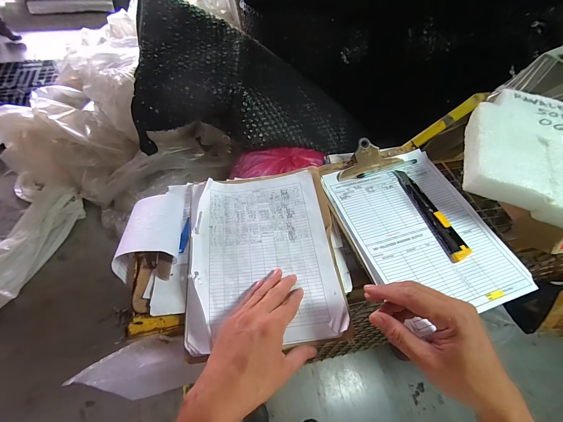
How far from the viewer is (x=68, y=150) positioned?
169.6 centimetres

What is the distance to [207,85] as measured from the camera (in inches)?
46.15

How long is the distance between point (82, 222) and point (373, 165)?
2012 mm

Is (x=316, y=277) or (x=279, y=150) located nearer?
(x=316, y=277)

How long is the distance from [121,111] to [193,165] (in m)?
0.537

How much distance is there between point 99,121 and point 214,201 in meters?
1.715

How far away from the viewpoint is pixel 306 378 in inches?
54.99

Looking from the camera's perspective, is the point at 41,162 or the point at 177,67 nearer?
the point at 177,67

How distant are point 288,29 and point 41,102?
65.74 inches

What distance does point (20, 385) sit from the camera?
1.368 metres

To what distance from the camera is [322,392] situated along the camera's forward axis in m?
1.369

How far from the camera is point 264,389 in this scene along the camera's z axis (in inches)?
10.95

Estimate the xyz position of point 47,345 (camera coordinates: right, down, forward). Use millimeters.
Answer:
(-1275, 731, 1470)

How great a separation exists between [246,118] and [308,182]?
0.876 metres

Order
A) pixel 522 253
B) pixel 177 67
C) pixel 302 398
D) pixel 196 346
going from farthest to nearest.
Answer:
pixel 302 398, pixel 177 67, pixel 522 253, pixel 196 346

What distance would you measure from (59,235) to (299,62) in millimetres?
1876

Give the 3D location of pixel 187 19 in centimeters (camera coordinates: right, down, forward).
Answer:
(-42.1, -85.7, 120.5)

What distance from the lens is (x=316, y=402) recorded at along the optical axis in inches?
53.15

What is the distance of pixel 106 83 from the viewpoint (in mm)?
1635

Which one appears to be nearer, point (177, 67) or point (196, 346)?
point (196, 346)

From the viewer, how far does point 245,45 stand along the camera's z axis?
49.77 inches

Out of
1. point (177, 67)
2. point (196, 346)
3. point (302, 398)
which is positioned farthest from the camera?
point (302, 398)

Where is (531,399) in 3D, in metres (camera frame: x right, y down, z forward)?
(1.355, 1.026, 1.465)
